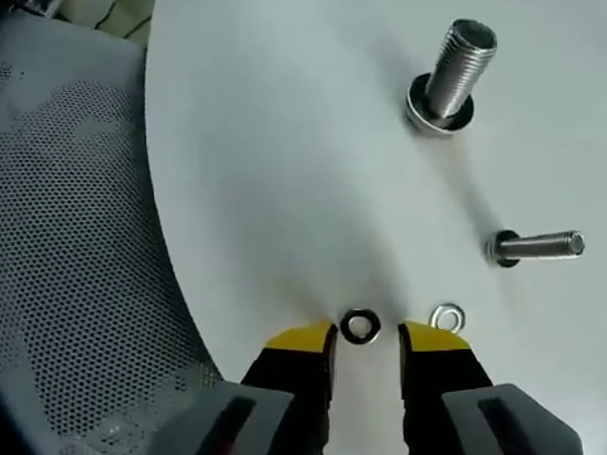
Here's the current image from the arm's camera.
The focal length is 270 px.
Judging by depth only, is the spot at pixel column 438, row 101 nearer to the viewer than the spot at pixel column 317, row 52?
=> yes
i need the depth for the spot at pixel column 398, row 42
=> approx. 135 mm
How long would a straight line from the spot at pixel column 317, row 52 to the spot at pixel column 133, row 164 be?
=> approx. 157 mm
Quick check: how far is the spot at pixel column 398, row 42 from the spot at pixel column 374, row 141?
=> approx. 78 mm
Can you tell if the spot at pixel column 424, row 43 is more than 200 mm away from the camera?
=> no
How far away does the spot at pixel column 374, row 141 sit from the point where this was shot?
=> approx. 132 mm
